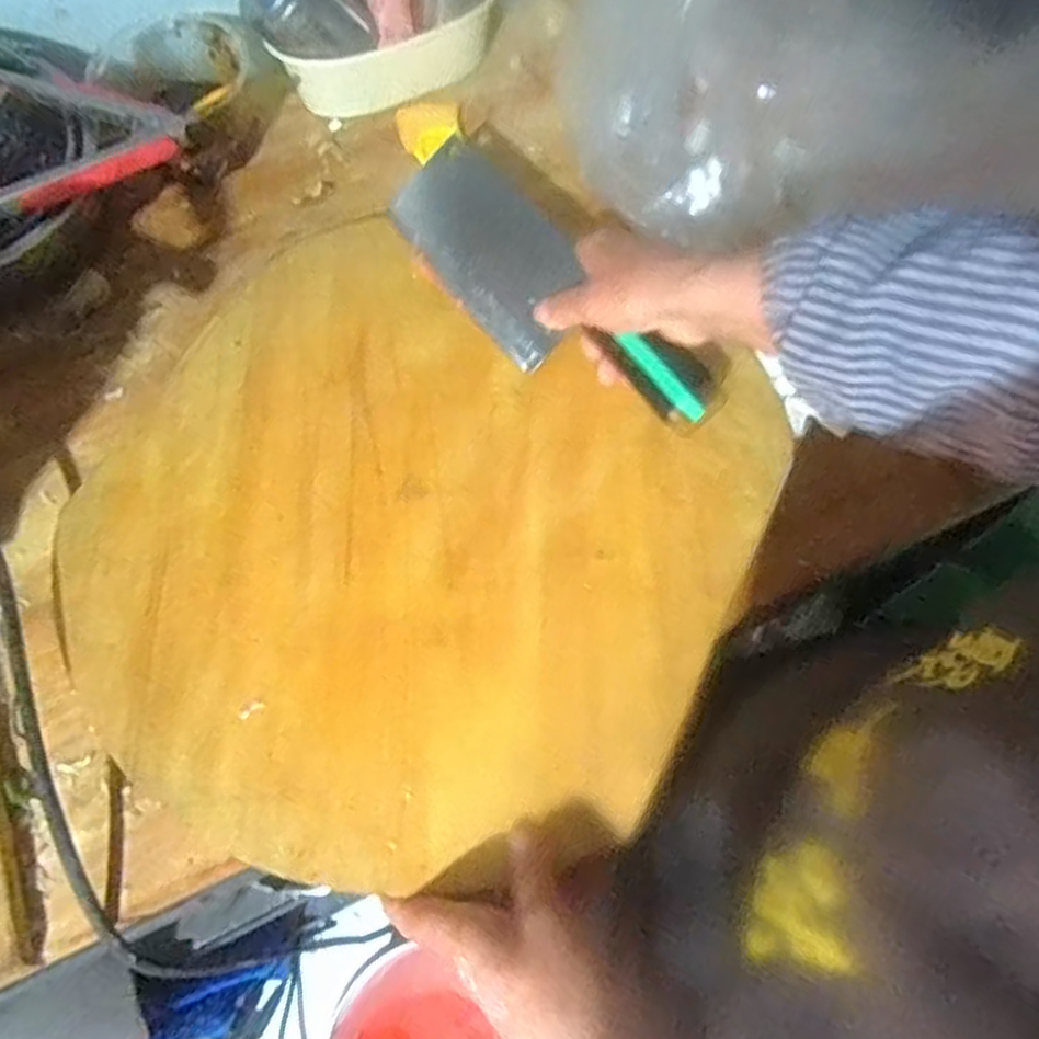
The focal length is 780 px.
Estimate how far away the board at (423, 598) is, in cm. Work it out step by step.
Edges: (65, 503), (678, 739)
Actual size ~ 36.9 cm
Apparent size = sqrt((678 - 65)**2 + (739 - 503)**2) = 657 px
Distance from the camera = focal length * actual size / apparent size = 780 * 36.9 / 657 = 43.8 cm
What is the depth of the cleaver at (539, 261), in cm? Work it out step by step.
Edges: (426, 161), (693, 421)
Actual size ~ 23.0 cm
Apparent size = sqrt((693 - 426)**2 + (421 - 161)**2) = 373 px
Distance from the camera = focal length * actual size / apparent size = 780 * 23.0 / 373 = 48.1 cm
